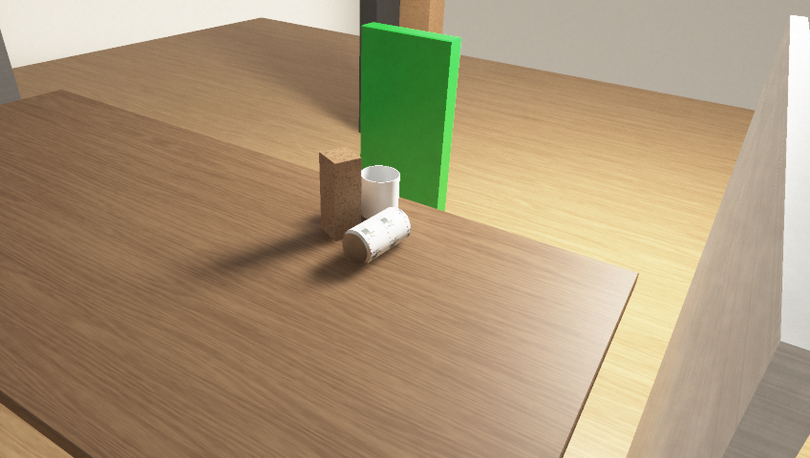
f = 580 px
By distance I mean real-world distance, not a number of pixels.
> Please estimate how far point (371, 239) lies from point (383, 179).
23.5 centimeters
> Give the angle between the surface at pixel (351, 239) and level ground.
90°
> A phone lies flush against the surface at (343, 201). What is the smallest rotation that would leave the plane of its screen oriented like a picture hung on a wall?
0°
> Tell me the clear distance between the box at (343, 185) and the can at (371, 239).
2.6 centimeters
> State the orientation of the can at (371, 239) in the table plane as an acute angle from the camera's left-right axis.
52°
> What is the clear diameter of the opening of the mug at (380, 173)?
7.5 centimeters
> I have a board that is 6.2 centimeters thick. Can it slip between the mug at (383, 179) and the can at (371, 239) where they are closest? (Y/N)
N
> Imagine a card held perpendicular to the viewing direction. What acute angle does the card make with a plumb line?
31°
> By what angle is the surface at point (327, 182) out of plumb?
0°
